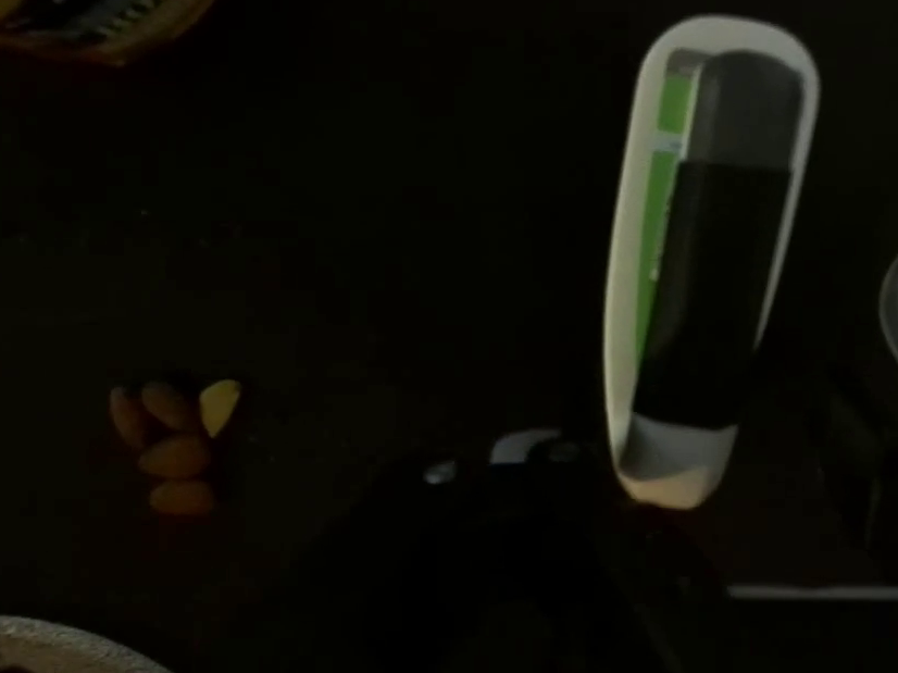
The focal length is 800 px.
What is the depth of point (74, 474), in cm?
22.0
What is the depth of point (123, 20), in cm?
17.5
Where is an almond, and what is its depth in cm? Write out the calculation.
Location: (174, 460)
Edge pixels: (141, 456), (209, 456)
Apparent size = 209 - 141 = 68 px
Physical size ≈ 1.8 cm
Distance from the camera = focal length · physical size / apparent size = 800 · 1.8 / 68 = 21.2 cm
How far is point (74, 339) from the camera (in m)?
0.214
